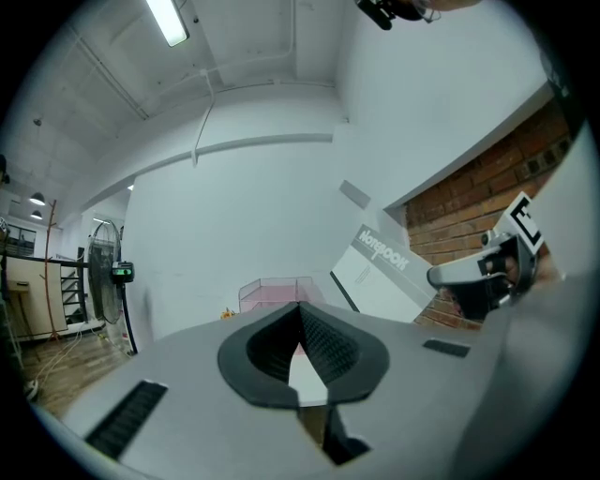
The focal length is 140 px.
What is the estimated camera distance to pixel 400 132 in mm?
512

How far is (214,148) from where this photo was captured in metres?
1.02

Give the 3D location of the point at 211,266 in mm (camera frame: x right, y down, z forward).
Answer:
(-598, 205, 874)

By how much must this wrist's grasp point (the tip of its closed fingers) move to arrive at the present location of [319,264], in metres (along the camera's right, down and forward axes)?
(0.124, 0.124, 0.772)

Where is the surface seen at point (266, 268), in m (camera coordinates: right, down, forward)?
(-0.201, 0.202, 0.876)

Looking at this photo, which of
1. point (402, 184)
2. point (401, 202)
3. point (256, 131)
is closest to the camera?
point (402, 184)

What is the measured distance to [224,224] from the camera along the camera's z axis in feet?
3.04

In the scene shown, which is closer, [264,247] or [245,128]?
[264,247]

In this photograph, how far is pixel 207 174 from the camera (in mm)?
1001

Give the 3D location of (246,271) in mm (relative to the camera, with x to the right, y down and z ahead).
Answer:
(-338, 224, 872)

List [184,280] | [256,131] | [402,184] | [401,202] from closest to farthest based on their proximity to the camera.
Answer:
[402,184] → [401,202] → [184,280] → [256,131]

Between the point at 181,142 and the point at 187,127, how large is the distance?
24.4 cm

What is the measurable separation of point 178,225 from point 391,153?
1531 millimetres

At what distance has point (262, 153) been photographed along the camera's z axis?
103.1 cm

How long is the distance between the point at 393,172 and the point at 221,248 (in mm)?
1151

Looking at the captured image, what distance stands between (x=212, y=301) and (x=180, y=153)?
1.35m

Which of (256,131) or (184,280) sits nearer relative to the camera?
(184,280)

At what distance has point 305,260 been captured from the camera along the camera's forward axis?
887mm

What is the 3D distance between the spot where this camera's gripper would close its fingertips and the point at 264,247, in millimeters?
821

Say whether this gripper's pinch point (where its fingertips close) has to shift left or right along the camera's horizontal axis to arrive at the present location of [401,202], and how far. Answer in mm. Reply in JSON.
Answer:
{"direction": "right", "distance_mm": 570}

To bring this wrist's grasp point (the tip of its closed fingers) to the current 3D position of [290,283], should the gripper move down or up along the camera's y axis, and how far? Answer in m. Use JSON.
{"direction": "down", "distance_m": 0.222}

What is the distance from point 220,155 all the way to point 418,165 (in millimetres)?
1381

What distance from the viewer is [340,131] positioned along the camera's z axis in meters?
0.91

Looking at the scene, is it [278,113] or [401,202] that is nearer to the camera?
[401,202]

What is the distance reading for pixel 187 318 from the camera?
31.54 inches

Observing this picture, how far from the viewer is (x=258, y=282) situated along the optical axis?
30.21 inches

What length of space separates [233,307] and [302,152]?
1246 millimetres
